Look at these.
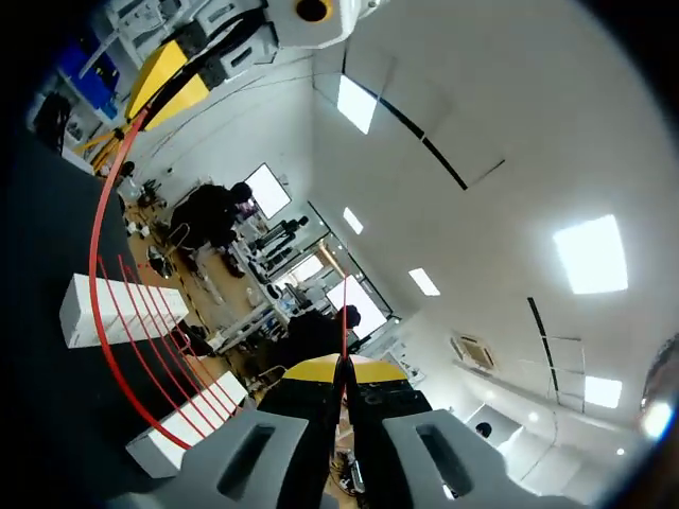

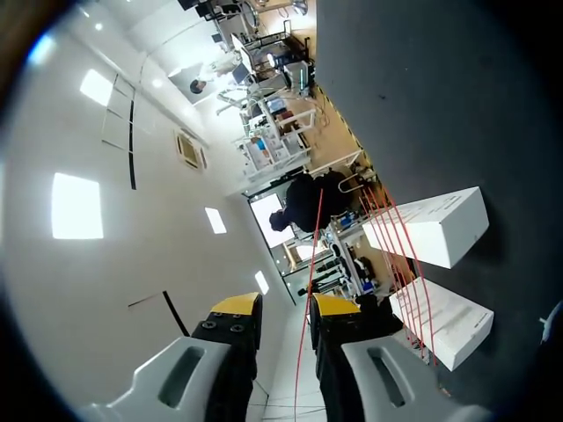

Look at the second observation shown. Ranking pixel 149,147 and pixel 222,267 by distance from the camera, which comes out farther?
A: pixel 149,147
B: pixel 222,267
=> B
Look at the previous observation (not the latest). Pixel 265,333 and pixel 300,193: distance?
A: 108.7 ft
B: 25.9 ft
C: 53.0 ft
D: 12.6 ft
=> D
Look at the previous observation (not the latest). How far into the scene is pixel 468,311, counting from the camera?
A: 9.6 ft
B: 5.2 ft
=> A
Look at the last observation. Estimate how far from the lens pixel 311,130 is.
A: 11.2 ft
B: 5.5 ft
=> A
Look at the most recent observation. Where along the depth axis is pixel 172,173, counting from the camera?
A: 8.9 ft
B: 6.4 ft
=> A
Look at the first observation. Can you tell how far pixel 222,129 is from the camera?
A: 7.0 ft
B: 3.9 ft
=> A
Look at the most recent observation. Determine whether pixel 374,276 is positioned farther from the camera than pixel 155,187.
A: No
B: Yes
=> B
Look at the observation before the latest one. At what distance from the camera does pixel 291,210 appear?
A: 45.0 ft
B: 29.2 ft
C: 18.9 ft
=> C
